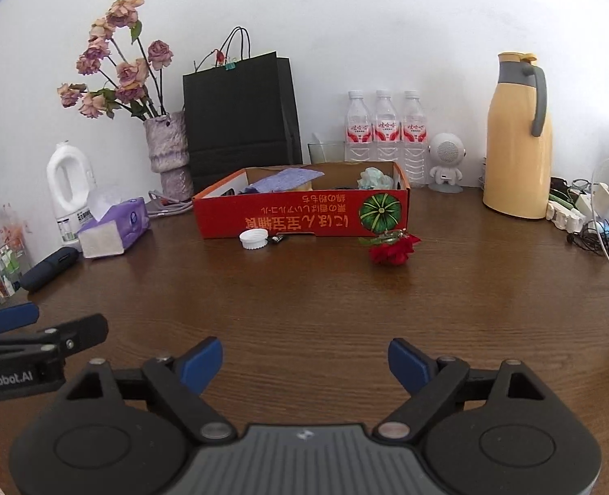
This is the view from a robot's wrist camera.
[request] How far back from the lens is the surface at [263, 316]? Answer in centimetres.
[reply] around 28.2 cm
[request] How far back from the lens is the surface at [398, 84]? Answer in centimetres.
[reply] around 59.7 cm
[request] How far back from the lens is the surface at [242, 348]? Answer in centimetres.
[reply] around 24.3 cm
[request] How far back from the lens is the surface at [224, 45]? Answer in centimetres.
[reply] around 62.3 cm
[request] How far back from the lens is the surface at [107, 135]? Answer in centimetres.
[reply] around 79.6 cm
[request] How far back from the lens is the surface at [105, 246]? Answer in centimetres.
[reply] around 45.2 cm
